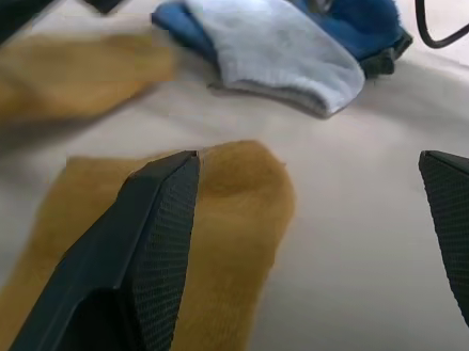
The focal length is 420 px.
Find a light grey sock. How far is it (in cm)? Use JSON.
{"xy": [275, 52], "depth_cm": 25.6}
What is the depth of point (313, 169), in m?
0.197
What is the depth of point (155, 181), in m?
0.080
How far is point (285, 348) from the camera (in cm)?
12.8
